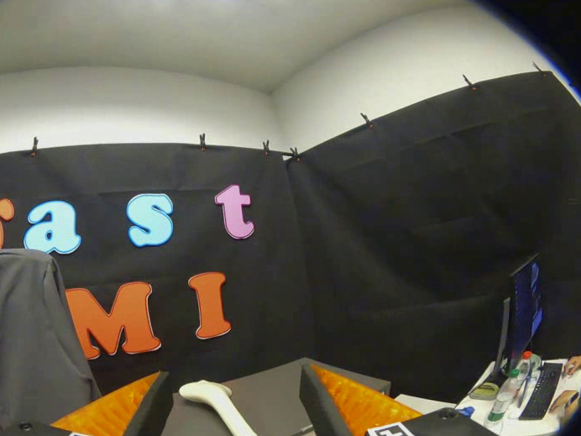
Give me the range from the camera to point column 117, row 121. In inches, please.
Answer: Approximately 62.0 inches.
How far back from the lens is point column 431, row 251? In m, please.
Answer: 1.197 metres or so.
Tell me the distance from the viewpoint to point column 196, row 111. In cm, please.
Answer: That's 207.8 centimetres.
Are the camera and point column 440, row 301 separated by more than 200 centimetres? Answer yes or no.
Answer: No
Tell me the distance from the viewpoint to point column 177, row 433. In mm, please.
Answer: 313 millimetres from the camera.
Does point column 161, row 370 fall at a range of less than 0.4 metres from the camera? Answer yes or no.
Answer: No
